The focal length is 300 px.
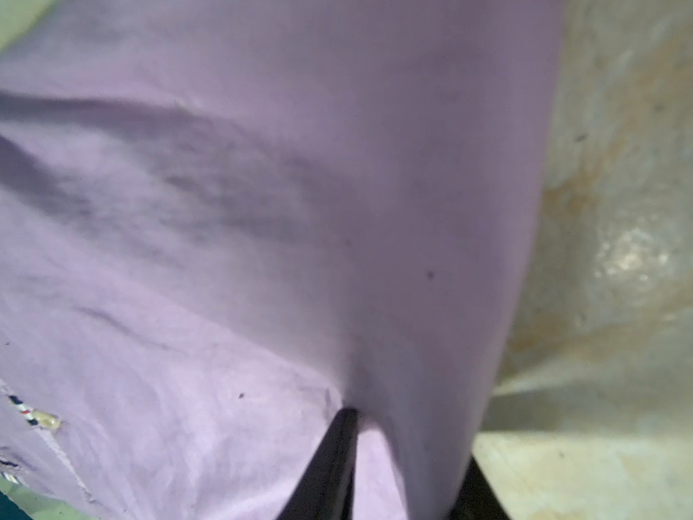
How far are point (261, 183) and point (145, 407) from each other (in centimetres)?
12.1

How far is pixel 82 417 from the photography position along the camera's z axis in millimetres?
178

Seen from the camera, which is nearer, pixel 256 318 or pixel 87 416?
pixel 256 318

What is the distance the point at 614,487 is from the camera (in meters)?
0.077

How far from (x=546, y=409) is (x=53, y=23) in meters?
0.147

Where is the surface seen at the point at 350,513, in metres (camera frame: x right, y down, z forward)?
(0.001, 0.059, 0.076)

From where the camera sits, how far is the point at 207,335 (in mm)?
105

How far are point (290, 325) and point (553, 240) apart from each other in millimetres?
72

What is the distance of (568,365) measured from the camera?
0.068m

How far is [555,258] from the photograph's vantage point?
0.060m

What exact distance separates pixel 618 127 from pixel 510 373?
0.056 meters

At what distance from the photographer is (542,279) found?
62mm

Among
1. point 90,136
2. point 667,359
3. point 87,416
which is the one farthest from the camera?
point 87,416

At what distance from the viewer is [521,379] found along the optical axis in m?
0.075

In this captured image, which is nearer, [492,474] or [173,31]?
[173,31]

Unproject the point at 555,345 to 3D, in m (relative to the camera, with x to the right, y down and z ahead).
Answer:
(0.050, 0.019, 0.067)

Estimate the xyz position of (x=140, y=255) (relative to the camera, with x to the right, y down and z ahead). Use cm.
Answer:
(-5.8, -0.1, 9.1)

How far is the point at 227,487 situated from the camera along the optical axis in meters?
0.140

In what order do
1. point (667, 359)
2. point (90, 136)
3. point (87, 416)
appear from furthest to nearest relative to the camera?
1. point (87, 416)
2. point (90, 136)
3. point (667, 359)

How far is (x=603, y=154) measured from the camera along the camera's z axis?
50mm

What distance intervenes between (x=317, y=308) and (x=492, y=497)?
0.188 ft

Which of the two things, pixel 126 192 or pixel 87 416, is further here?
pixel 87 416

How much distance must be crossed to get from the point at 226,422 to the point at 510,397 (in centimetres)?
10.4
